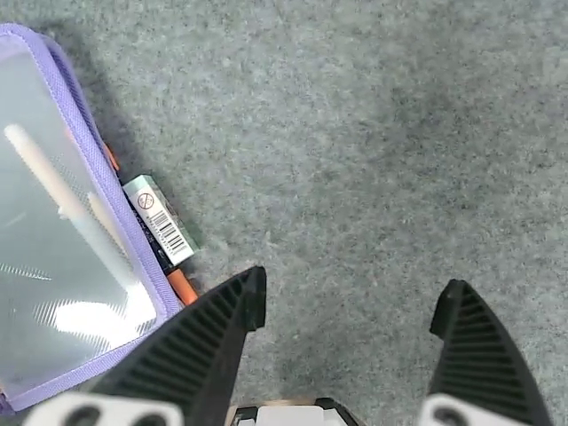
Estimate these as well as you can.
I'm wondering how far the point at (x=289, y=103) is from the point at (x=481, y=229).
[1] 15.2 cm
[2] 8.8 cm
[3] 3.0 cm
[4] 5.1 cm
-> [1] 15.2 cm
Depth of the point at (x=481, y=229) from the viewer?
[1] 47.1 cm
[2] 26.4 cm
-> [2] 26.4 cm
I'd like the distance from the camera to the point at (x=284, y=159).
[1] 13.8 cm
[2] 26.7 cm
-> [2] 26.7 cm
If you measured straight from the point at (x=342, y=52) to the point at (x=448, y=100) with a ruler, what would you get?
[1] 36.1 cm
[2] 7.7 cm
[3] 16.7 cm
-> [2] 7.7 cm
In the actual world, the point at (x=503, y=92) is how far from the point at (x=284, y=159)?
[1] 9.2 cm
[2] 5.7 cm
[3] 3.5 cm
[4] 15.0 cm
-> [4] 15.0 cm
